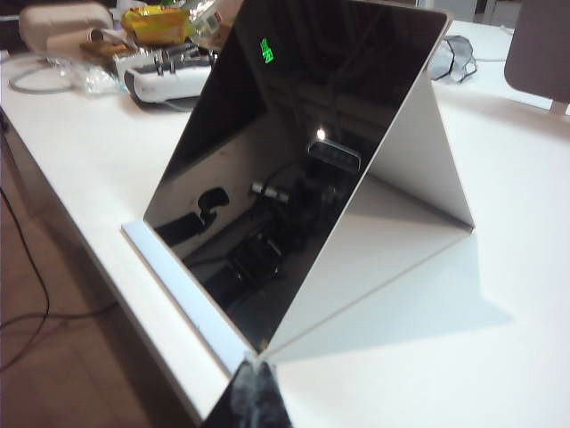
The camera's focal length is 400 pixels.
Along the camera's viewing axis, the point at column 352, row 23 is 26.0 cm out.
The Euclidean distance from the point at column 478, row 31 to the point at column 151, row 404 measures 132.6 cm.
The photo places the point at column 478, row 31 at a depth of 120.8 cm.
